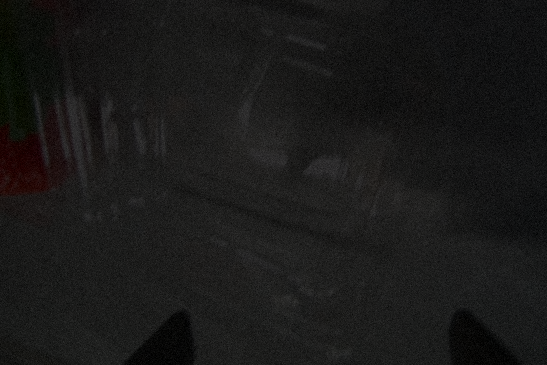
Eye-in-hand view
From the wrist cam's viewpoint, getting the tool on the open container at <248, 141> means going up.
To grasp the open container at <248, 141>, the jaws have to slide left.
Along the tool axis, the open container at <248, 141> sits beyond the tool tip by 0.047 meters.
